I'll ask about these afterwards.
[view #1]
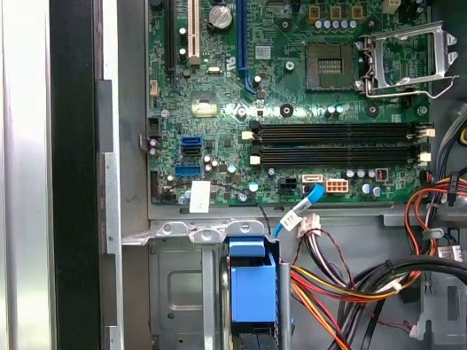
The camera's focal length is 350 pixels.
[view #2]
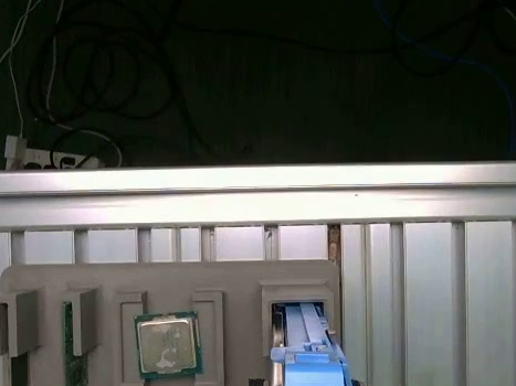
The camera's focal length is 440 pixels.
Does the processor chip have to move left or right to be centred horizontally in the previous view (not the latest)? left
